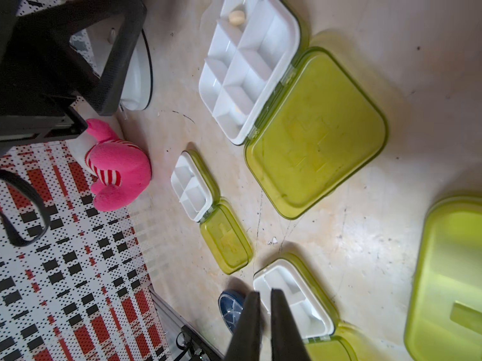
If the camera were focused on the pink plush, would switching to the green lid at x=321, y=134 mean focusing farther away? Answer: no
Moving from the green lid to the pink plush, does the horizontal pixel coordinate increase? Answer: no
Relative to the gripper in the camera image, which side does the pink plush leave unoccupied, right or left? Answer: right
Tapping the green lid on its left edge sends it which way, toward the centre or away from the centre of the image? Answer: away from the centre
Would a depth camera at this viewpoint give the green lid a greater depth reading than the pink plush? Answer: no
